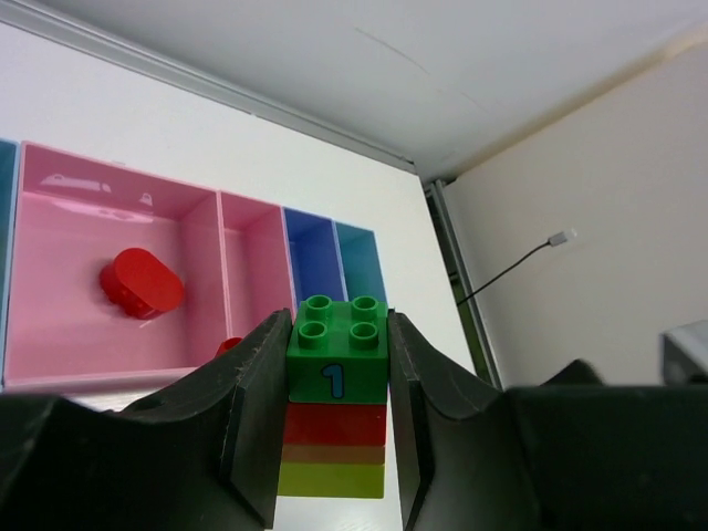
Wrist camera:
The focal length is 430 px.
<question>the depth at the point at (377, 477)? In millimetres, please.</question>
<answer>151 mm.</answer>
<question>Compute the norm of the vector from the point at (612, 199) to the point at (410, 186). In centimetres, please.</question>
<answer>39.4 cm.</answer>
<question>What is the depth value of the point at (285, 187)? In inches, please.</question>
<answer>22.8 in.</answer>
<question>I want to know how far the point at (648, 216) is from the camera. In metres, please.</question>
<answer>0.794 m.</answer>
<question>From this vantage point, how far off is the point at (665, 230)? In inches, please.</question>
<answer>30.5 in.</answer>
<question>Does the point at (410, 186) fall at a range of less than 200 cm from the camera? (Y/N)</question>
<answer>Y.</answer>
